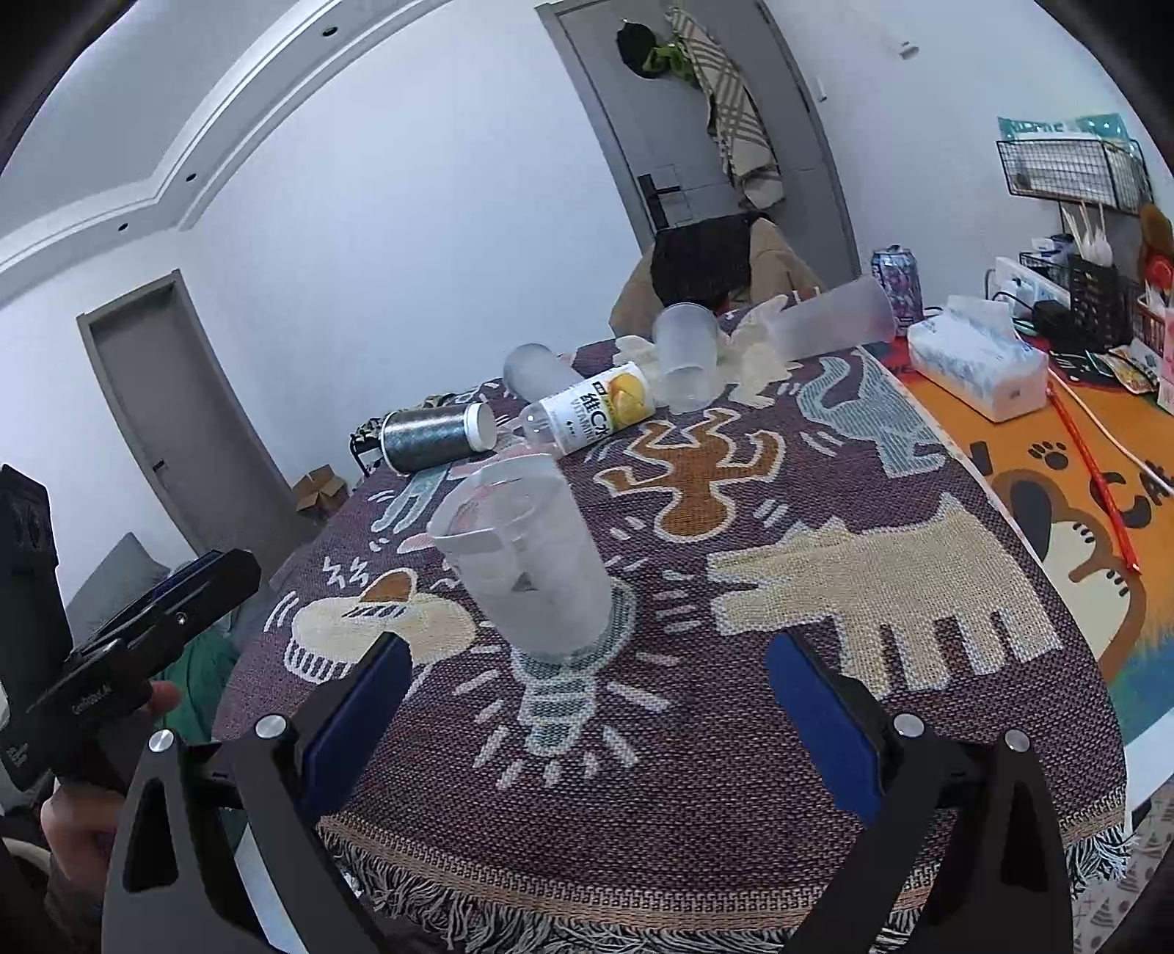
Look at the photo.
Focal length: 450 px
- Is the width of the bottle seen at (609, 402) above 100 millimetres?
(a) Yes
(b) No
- (b)
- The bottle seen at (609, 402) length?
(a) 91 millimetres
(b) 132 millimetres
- (b)
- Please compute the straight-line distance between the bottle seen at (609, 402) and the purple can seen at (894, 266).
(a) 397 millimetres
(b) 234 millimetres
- (a)
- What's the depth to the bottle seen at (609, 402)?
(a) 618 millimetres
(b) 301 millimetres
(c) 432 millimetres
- (c)
